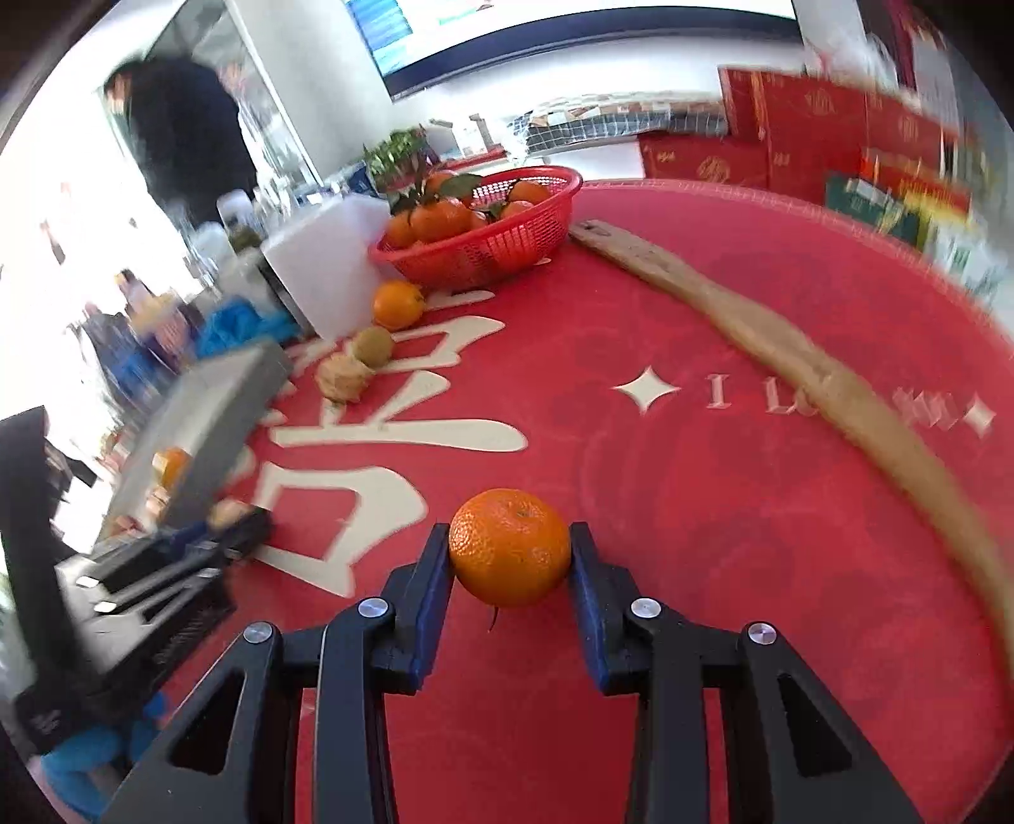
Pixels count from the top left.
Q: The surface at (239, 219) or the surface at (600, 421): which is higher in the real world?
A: It's the surface at (239, 219).
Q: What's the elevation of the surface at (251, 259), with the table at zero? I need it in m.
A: Its height is 0.089 meters.
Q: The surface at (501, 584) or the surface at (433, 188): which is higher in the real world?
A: The surface at (433, 188) is higher.
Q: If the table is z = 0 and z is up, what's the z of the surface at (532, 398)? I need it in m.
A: Its height is 0.000 meters.
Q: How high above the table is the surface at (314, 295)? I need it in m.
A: It's 0.043 meters up.
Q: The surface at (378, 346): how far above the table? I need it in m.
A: It's 0.017 meters up.
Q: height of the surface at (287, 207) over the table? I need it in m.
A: It's 0.109 meters up.
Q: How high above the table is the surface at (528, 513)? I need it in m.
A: Its height is 0.033 meters.
